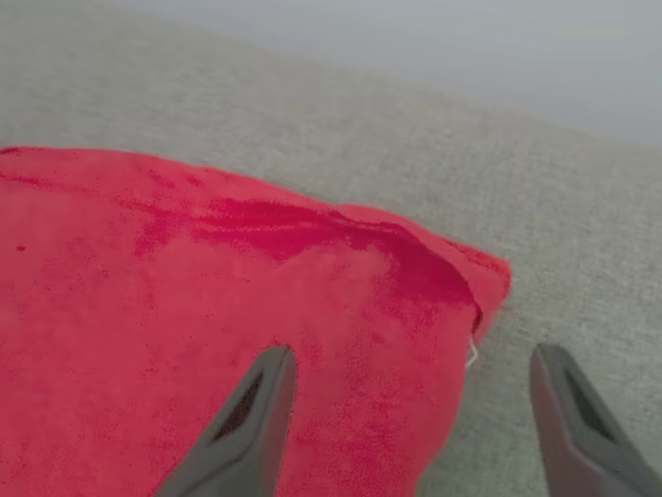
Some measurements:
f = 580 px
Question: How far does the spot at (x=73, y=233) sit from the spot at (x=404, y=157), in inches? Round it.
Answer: 5 in

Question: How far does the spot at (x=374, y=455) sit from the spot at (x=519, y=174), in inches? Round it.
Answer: 5 in

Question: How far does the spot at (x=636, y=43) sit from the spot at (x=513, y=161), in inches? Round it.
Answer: 5 in

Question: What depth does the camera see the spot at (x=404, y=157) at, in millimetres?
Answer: 224 mm

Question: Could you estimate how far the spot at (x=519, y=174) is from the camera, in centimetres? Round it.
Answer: 22 cm

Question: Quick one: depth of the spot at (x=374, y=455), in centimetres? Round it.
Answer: 16 cm

